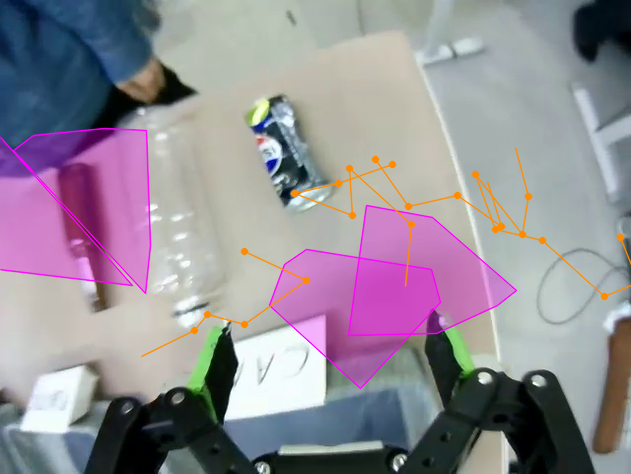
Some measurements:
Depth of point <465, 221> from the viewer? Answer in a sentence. Its depth is about 13.8 inches.
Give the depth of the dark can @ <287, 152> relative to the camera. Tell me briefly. 13.0 inches from the camera.
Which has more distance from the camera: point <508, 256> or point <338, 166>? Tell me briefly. Probably point <508, 256>.
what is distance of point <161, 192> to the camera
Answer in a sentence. Point <161, 192> sits about 15.6 inches away.
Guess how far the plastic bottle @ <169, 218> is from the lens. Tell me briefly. About 15.6 inches.
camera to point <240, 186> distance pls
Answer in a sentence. I'd say 15.1 inches.
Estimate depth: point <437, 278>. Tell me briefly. 14.0 inches.
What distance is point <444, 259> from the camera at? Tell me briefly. Maybe 13.9 inches.
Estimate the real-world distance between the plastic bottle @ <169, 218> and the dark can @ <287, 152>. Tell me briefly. 6.7 inches or so.
